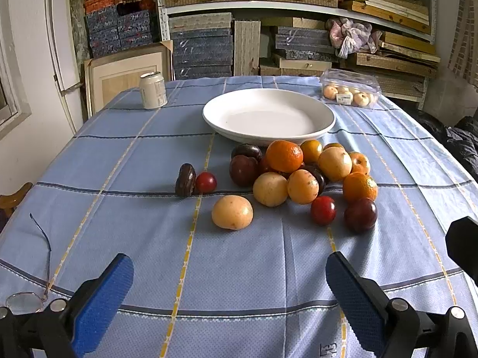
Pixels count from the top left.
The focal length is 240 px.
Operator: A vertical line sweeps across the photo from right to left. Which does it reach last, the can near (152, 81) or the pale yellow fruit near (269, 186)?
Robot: The can.
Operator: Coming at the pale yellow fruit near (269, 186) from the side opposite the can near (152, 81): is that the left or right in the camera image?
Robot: Right.
